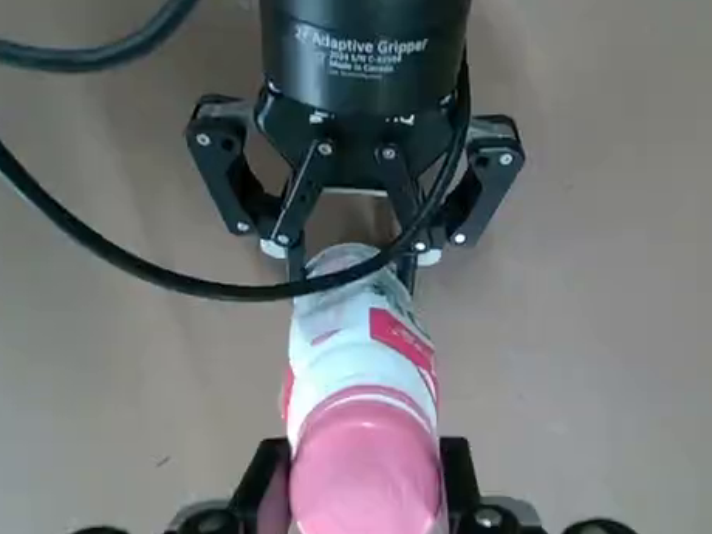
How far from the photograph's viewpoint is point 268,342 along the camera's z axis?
0.351 metres

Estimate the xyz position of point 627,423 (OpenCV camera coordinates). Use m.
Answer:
(0.163, 0.094, 0.350)

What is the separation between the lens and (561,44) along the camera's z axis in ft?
1.050

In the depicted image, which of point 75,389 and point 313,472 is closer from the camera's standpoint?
point 313,472

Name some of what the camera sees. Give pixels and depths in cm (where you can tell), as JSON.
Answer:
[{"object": "pink cap", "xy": [367, 491], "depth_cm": 14.5}, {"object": "black cable", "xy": [212, 291]}]

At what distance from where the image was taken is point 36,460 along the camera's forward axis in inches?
14.45

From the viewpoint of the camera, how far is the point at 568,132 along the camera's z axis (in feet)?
1.073

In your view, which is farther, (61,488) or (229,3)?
(61,488)

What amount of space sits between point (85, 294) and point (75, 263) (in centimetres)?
1.8

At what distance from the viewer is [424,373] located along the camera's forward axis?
0.181 m

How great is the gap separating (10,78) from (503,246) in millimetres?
287

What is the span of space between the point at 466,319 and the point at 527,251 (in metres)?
0.052

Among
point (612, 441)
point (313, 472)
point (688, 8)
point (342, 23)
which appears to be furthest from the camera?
point (612, 441)

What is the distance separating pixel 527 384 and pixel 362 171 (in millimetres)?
176

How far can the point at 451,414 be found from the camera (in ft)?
1.159

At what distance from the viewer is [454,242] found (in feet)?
0.927

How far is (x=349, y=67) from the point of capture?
0.642 ft

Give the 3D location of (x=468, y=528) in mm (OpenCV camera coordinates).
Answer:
(20, 46, 104)
